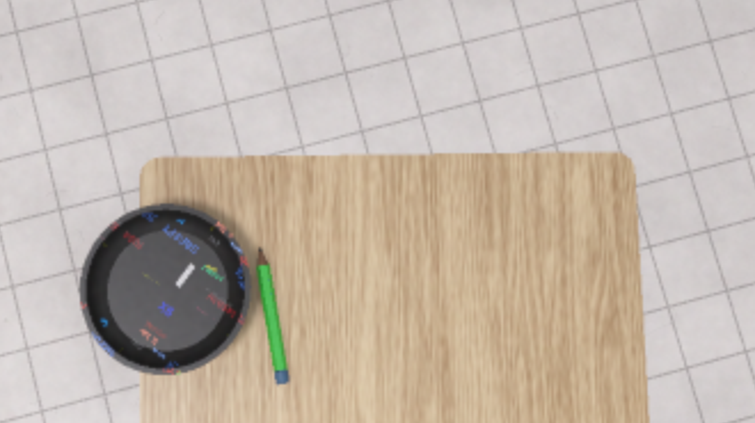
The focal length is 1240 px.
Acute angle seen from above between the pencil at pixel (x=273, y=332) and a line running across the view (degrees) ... 80
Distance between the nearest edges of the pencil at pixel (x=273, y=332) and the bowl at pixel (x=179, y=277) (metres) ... 0.012
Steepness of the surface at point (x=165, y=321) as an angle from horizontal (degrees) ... 0
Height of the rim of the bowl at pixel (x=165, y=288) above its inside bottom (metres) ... 0.022
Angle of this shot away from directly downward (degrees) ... 8
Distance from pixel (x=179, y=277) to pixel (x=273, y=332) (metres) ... 0.073
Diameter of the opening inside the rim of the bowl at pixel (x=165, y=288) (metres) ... 0.104
